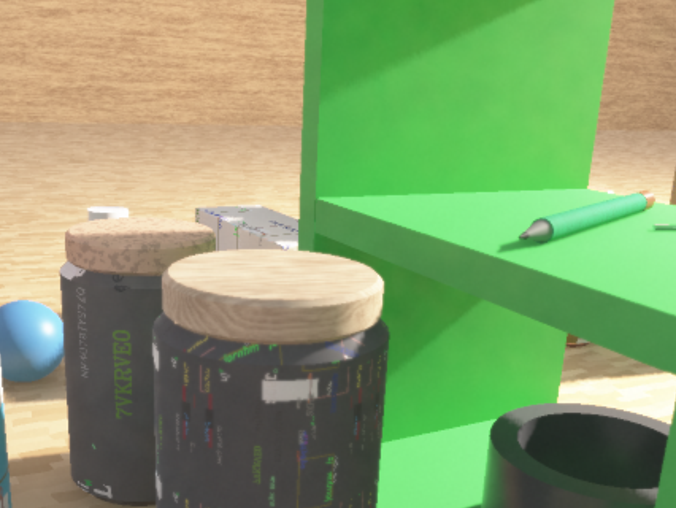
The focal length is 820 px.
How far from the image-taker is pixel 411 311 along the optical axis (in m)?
0.450

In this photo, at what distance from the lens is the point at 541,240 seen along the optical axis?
316 millimetres

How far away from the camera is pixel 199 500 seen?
272mm

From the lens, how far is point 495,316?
0.483 meters

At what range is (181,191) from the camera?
4.805ft

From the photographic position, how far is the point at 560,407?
401 millimetres

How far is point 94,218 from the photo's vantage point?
631 millimetres

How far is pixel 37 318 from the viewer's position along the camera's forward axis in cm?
54.9

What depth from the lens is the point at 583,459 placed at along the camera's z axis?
1.311 ft
